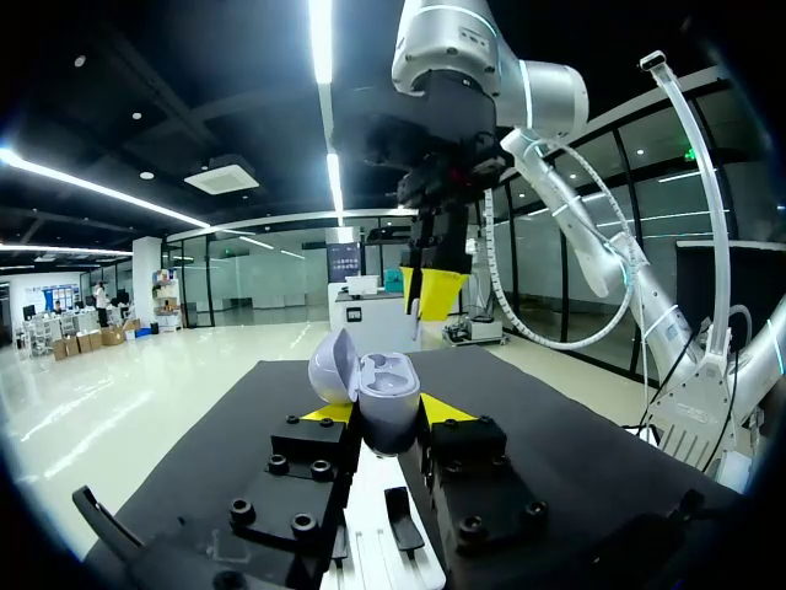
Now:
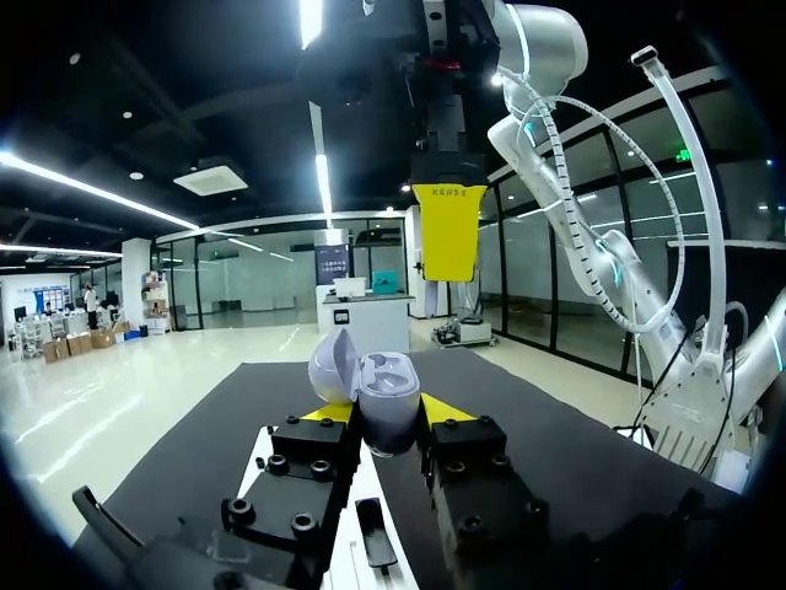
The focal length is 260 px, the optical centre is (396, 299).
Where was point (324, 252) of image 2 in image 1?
[336, 250]
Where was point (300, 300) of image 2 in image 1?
[311, 298]
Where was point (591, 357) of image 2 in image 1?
[600, 356]
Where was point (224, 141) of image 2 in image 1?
[234, 141]
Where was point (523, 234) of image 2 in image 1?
[534, 232]
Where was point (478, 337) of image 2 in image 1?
[489, 335]
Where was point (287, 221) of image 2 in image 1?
[299, 219]
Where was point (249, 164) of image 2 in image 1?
[260, 162]
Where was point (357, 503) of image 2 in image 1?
[387, 492]
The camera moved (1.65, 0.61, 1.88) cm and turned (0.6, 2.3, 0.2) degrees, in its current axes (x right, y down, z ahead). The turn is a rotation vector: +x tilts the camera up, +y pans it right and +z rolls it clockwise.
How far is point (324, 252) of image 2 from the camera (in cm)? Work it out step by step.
In image 1: (336, 250)
Lens distortion: small
Corrected for the turn = (336, 250) rotated by (-0.6, -2.3, -0.2) degrees = (325, 253)
Shift in x = 325 − 324 = 1 px, too small to triangulate
Estimated depth ≈ 433.8 cm
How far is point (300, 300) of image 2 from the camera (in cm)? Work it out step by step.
In image 1: (311, 298)
Lens distortion: small
Corrected for the turn = (311, 298) rotated by (-0.6, -2.3, -0.2) degrees = (299, 301)
Shift in x = 299 − 300 = -1 px, too small to triangulate
Estimated depth ≈ 466.2 cm
